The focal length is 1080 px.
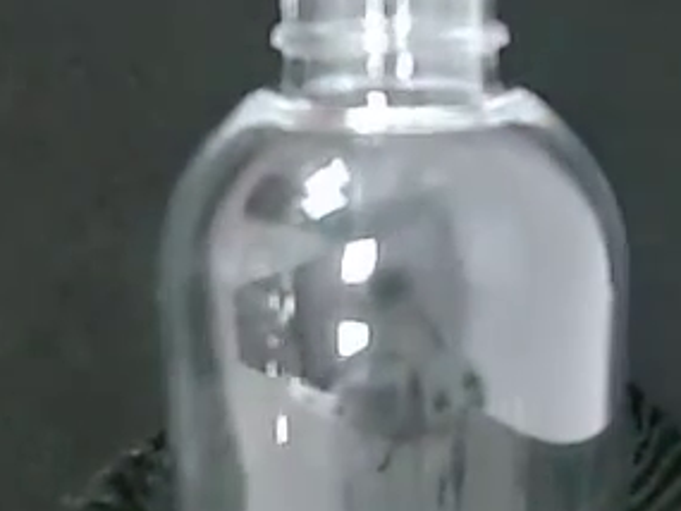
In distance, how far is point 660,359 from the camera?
0.171 meters

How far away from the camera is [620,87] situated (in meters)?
0.161

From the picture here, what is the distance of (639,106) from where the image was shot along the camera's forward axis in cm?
16.3

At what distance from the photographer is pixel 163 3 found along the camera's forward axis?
140 mm

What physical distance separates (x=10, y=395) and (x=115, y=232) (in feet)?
0.081

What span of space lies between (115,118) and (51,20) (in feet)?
0.045

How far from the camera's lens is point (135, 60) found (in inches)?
5.54

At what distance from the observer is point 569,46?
0.517 feet

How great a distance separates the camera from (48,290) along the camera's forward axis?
0.143 m

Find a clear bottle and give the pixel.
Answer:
(390, 402)

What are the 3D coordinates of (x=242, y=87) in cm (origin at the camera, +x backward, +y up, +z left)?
(-14.5, 2.2, 1.3)

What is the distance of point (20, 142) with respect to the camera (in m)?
0.139

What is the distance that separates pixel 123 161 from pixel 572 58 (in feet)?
0.216

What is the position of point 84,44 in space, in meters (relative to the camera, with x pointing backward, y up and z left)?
(-0.139, 0.026, 0.031)
